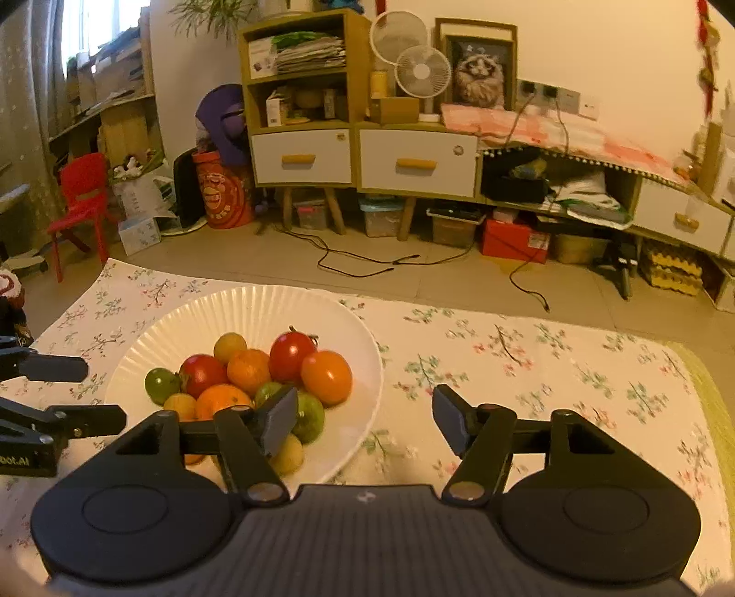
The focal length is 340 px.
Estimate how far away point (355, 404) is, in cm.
21.0
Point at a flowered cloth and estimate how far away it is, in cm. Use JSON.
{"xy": [629, 384], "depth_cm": 23.3}
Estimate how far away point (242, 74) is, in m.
0.911
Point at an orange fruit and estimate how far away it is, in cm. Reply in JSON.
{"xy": [248, 372], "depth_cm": 23.3}
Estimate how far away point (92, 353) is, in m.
0.292
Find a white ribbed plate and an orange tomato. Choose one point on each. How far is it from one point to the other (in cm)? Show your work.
White ribbed plate: pixel (253, 312), depth: about 29.3 cm
Orange tomato: pixel (325, 372), depth: about 21.2 cm
Difference across the image: about 8.3 cm
Depth difference = 29.3 - 21.2 = 8.1 cm
Distance = sqrt(difference across the image^2 + depth difference^2) = sqrt(8.3^2 + 8.1^2) = 11.6 cm
